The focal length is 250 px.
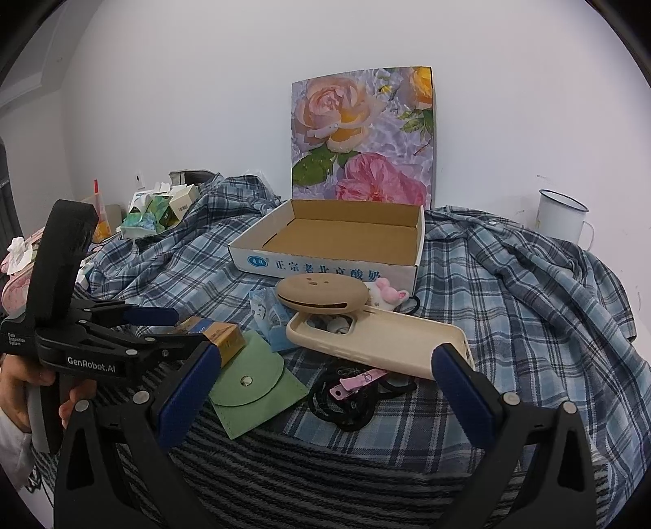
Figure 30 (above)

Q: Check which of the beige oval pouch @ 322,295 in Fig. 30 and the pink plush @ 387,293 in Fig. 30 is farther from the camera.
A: The pink plush sits farther back.
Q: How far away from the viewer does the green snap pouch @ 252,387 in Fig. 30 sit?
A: The depth is 6.7 inches.
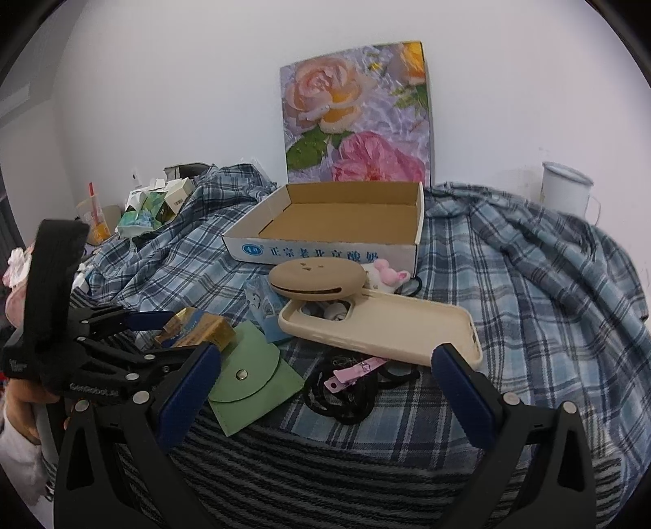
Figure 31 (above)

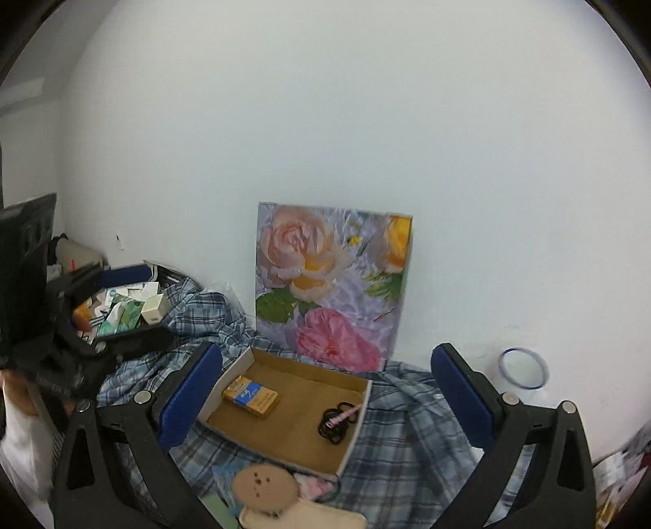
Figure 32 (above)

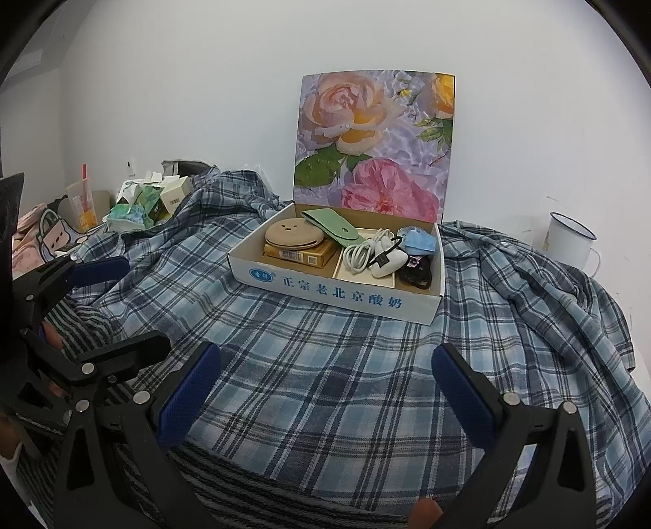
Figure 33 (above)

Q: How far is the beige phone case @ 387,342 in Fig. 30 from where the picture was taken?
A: The camera is 7.1 inches from the beige phone case @ 387,342 in Fig. 30.
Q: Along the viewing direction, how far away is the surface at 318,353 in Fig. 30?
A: Somewhere near 8.2 inches.
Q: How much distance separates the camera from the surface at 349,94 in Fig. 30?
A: I'd estimate 15.4 inches.
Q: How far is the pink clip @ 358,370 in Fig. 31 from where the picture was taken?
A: About 5.5 inches from the camera.
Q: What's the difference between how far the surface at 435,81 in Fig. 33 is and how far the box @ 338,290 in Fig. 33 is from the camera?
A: My estimate is 2.2 inches.
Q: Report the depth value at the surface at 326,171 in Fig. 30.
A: I'd say 18.7 inches.
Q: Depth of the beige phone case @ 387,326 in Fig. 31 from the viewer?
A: Somewhere near 6.8 inches.
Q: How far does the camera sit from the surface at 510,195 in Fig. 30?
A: Somewhere near 15.3 inches.
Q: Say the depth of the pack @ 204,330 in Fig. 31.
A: Depth: 7.2 inches.
